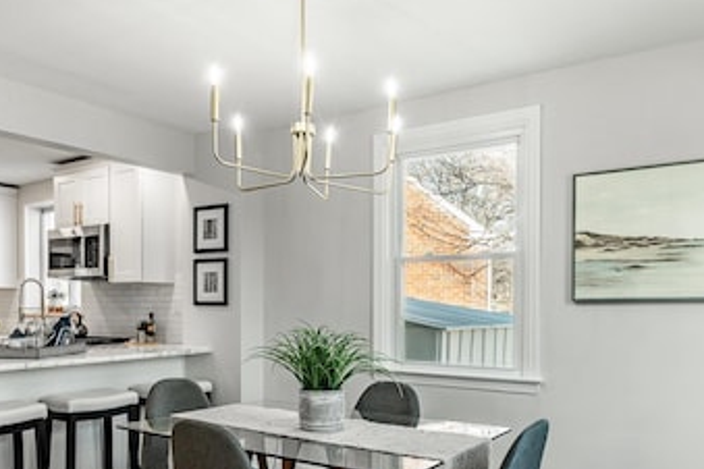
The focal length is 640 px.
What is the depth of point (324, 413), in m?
2.533
